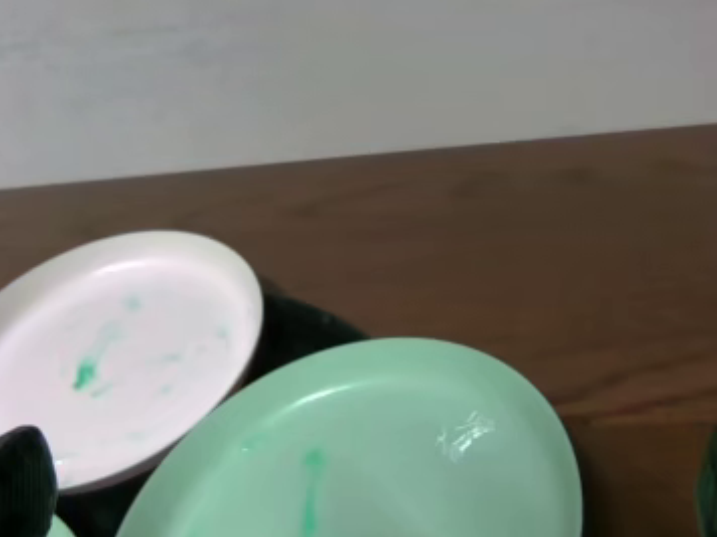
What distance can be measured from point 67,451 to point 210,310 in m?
0.106

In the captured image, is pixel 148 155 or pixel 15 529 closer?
pixel 15 529

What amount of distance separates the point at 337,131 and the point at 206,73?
0.129 metres

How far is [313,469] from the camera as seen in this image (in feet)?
0.943

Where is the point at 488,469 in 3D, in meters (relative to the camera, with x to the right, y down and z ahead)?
(0.052, 0.080, 0.264)

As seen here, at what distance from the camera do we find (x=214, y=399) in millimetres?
337

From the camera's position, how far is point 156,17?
565mm

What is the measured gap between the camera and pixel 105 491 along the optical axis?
1.020 ft

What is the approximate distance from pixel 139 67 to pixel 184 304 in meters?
0.296

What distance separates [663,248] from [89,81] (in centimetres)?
50.9

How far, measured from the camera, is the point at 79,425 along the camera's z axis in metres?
0.345

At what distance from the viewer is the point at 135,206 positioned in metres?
0.590

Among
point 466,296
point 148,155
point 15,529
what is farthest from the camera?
point 148,155

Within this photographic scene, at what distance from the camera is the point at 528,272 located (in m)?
0.418

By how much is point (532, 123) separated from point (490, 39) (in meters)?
0.085

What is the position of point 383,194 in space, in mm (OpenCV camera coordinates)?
(21, -62, 538)

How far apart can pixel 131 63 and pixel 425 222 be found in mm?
315

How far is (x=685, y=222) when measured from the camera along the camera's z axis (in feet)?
1.441

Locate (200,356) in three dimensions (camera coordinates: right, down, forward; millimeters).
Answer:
(-87, 49, 364)

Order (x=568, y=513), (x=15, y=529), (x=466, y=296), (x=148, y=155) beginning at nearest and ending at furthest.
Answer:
(x=15, y=529) < (x=568, y=513) < (x=466, y=296) < (x=148, y=155)

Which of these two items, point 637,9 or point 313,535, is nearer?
point 313,535

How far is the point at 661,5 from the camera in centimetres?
51.5

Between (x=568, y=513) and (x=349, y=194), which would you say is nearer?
(x=568, y=513)
